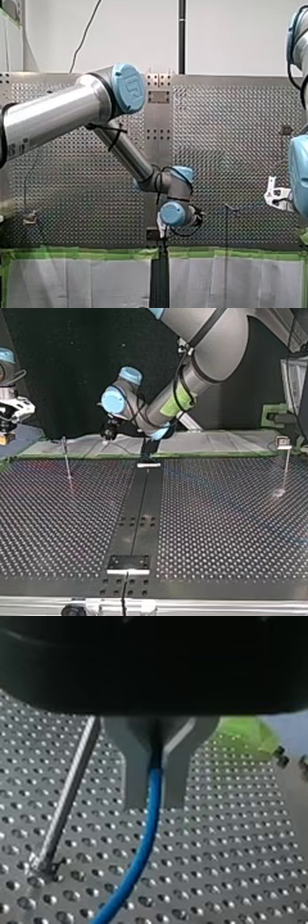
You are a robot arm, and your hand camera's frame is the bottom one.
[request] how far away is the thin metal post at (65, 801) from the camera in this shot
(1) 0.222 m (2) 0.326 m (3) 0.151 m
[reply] 2
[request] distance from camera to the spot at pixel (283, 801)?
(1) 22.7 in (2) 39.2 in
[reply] 1
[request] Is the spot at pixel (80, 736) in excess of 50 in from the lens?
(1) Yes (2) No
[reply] 2
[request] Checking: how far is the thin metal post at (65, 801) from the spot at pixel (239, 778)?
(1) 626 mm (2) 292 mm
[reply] 2
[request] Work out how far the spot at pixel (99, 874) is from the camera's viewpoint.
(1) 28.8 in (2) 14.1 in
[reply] 2
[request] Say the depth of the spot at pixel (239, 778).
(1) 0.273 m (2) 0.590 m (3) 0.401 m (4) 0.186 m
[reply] 2
